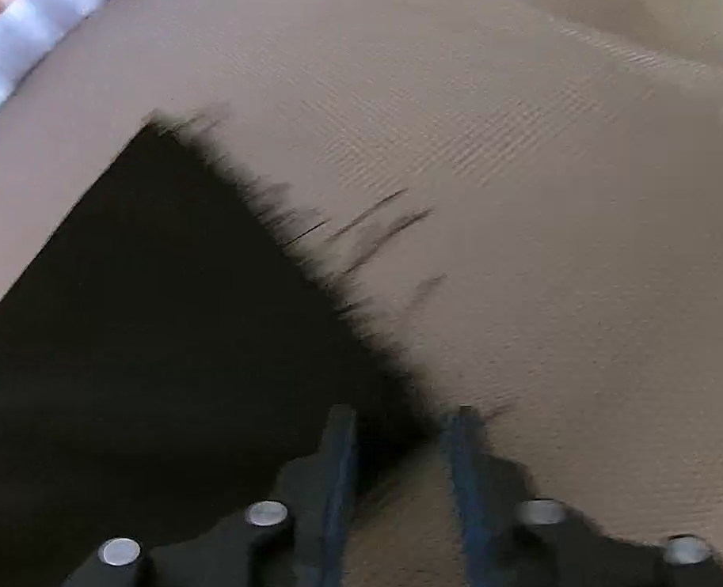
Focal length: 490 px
1. Figure out the depth difference between the spot at pixel [365, 121] and the closer bed cover at pixel [521, 194]
I need it in centimetres.
around 3.6 centimeters
2. So which is further, the spot at pixel [347, 199] or the spot at pixel [432, 476]?
the spot at pixel [347, 199]
3. Which is closer to the camera if you compare the spot at pixel [29, 449] and the spot at pixel [667, 499]?
the spot at pixel [667, 499]
4. 8 centimeters — is the pants at pixel [125, 352] closer than that to the camera? Return a boolean.
false
5. What's the distance from my viewpoint to the spot at pixel [279, 581]? I need it in centimetres.
around 7.0 centimeters
6. How far is the pants at pixel [125, 352] to the spot at pixel [432, 476]? I need it in centimetres.
around 12.3 centimeters
7. What depth would a depth sensor at the camera report for the spot at pixel [16, 498]? I need it in centimetres.
around 15.9 centimeters
